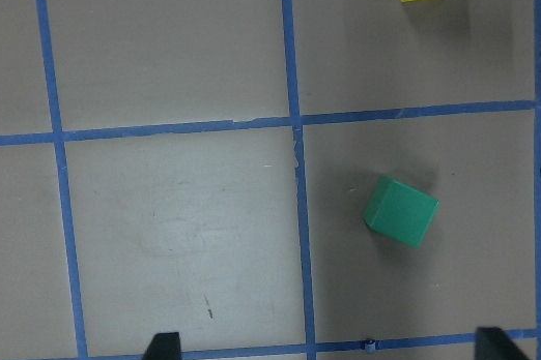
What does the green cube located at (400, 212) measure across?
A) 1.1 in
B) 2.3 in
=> B
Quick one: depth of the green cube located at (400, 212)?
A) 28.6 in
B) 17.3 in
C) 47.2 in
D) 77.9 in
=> B
